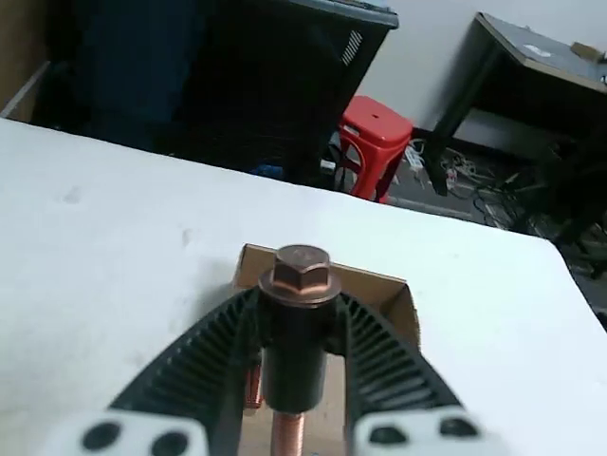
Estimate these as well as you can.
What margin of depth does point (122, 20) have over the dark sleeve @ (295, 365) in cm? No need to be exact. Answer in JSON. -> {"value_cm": 30}
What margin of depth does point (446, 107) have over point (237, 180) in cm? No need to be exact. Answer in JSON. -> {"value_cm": 155}
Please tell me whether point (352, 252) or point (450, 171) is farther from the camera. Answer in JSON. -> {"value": "point (450, 171)"}
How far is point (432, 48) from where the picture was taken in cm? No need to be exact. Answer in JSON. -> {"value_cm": 186}
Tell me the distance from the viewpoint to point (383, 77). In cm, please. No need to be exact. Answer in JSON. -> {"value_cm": 193}
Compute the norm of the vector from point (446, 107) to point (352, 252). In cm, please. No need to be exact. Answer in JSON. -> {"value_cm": 179}
